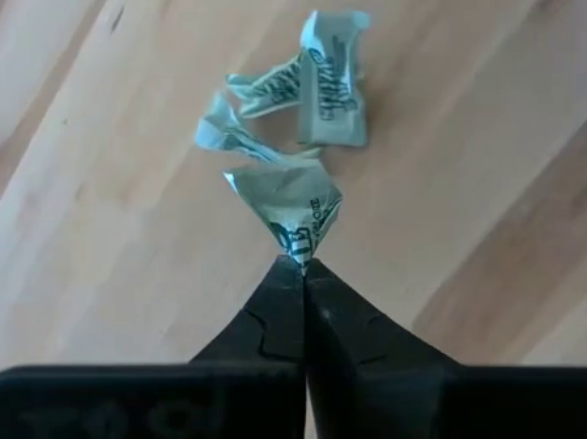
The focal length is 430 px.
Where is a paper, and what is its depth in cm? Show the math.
Pixel: (332, 116)
Edges: (332, 142), (335, 12)
Size in the image = √((335 − 332)² + (142 − 12)²) = 130 px
Actual size ≈ 5.4 cm
Distance = focal length × actual size ÷ size in the image = 430 × 5.4 ÷ 130 = 17.9 cm
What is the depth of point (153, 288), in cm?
22.9
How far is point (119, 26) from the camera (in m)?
0.225
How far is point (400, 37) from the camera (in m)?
0.185
